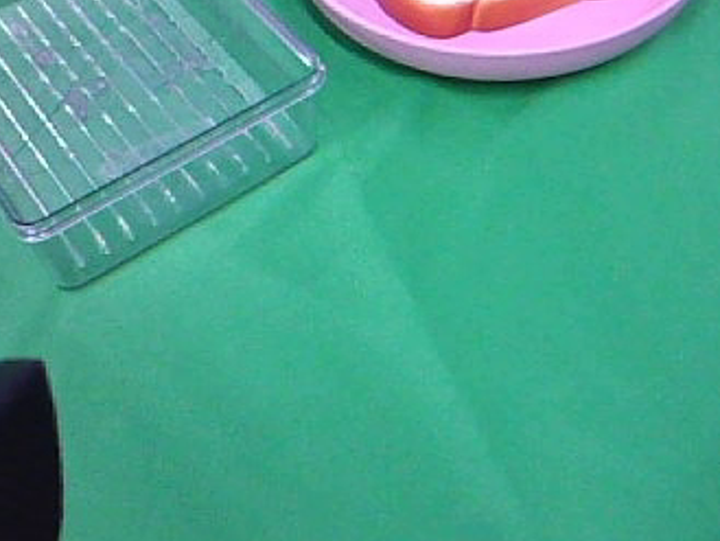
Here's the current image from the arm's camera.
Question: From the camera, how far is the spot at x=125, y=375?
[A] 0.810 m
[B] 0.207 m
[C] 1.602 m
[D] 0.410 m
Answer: [D] 0.410 m

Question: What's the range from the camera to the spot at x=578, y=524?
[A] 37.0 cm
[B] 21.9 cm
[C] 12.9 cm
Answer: [A] 37.0 cm

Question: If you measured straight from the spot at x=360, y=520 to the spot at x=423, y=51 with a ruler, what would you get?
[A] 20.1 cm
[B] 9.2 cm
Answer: [A] 20.1 cm

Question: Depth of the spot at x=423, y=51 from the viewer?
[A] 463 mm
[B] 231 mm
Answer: [A] 463 mm

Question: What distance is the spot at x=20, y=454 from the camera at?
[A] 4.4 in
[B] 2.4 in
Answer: [A] 4.4 in

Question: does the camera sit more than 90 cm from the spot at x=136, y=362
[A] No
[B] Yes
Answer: [A] No

